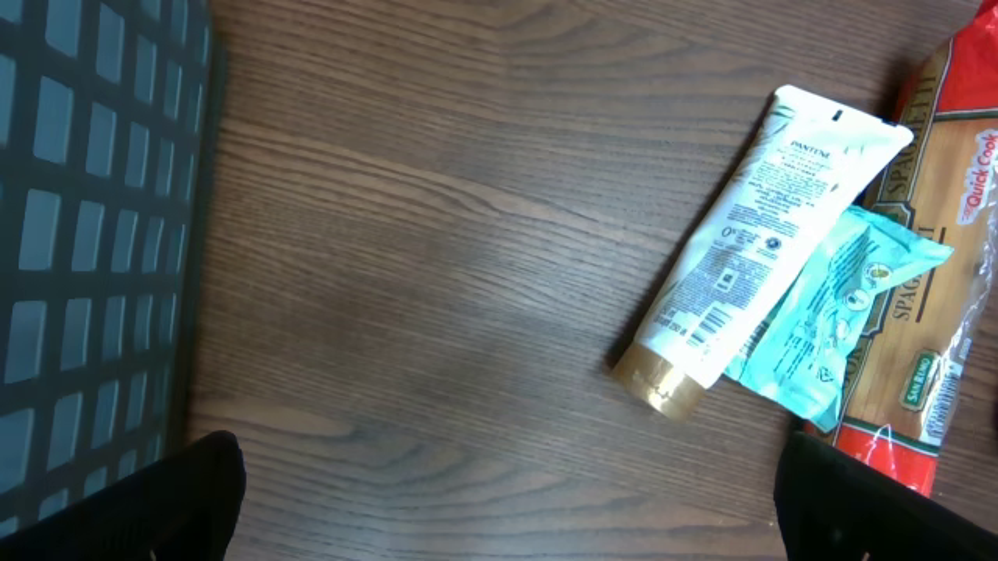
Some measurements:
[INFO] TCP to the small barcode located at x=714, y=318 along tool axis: 164 mm
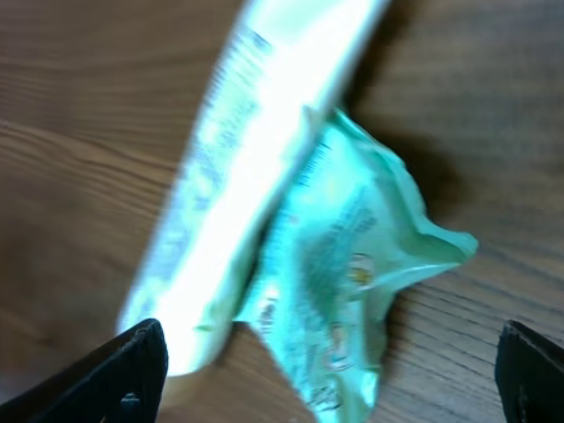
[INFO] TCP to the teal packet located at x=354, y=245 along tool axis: 37 mm
